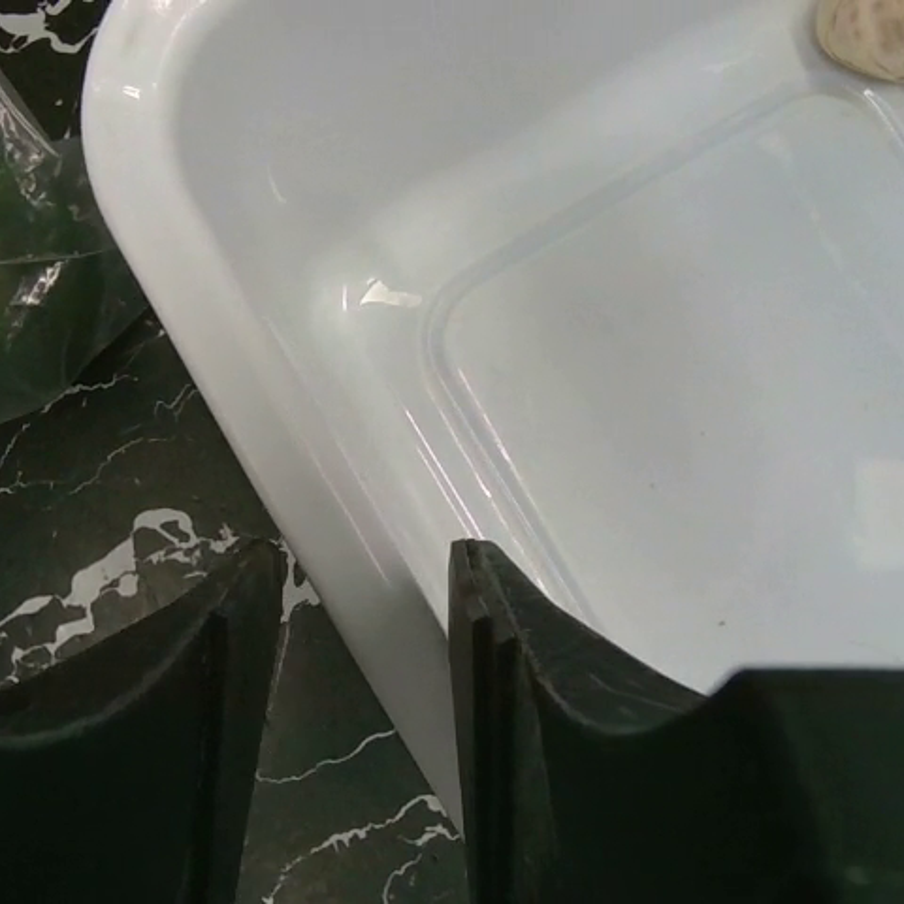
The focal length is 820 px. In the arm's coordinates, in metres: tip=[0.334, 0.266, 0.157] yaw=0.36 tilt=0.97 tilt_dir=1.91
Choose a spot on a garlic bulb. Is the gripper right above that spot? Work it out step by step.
Garlic bulb: pixel (880, 36)
Spot straight below the gripper: (362, 554)
Error right in the picture ≈ 0.184 m
Error up in the picture ≈ 0.180 m
Picture right, in the arm's axes = (cos(yaw), sin(yaw)) = (cos(0.36), sin(0.36)) = (0.936, 0.352)
Picture up, in the arm's axes = (-sin(yaw), cos(yaw)) = (-0.352, 0.936)
Move = error right × picture right + error up × picture up = 0.184 × (0.936, 0.352) + 0.180 × (-0.352, 0.936) = (0.109, 0.233) m
Goal = tip + move = (0.334, 0.266) + (0.109, 0.233) = (0.443, 0.499) m
Distance to move = √(0.109² + 0.233²) = 0.257 m
Lined up (within 0.02 m)? 0.257 ≥ 0.02, so no
